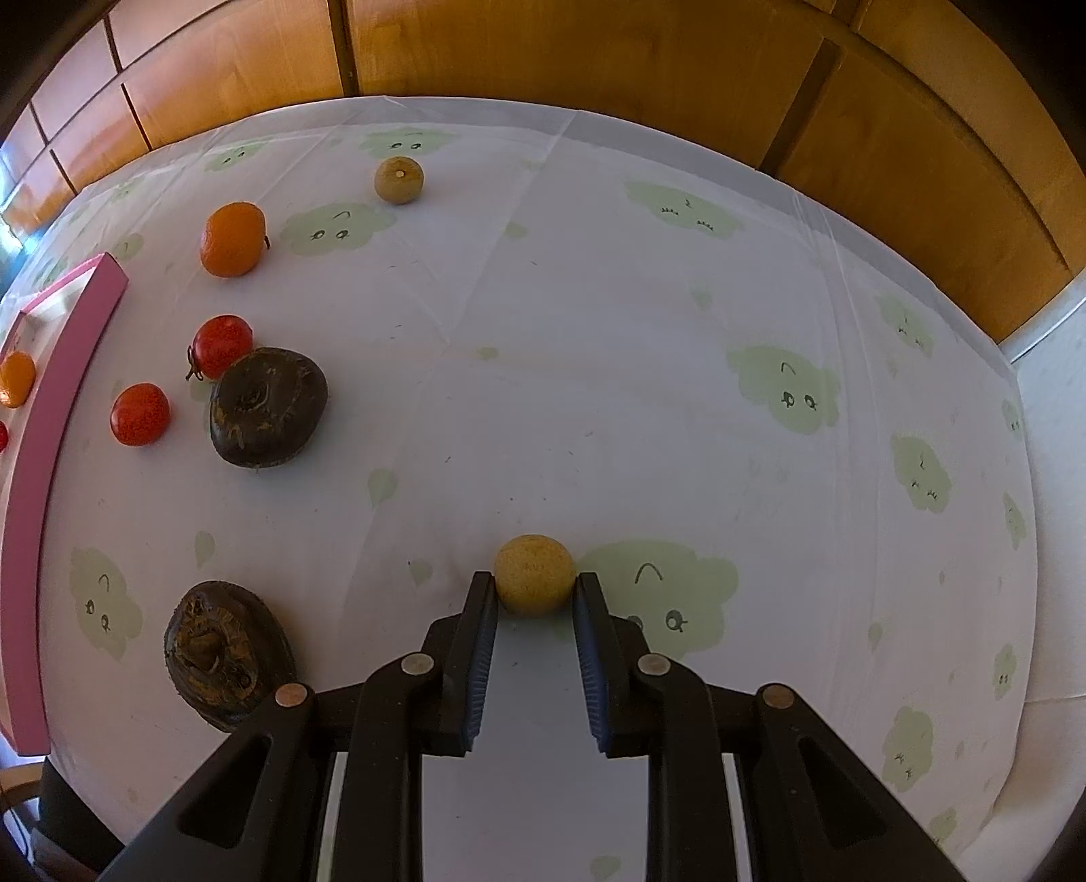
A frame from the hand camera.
Operator: Does the red tomato located at (224, 338) sit sideways between the small yellow-green fruit located at (533, 568) and the image's right edge?
Robot: No.
Operator: Suppose the image is cut down the middle and the two halves trade places. Would the smaller orange located at (235, 234) then sit in the right-hand half?
Robot: Yes.
Operator: In standard image pixel coordinates, would the check x(the small yellow-green fruit located at (533, 568)) > x(the red tomato located at (224, 338)) pass?
Robot: Yes.
Operator: In image coordinates where y increases downward, which object has the smaller y value: the small yellow-green fruit located at (533, 568) or the red tomato located at (224, 338)?
Robot: The red tomato.
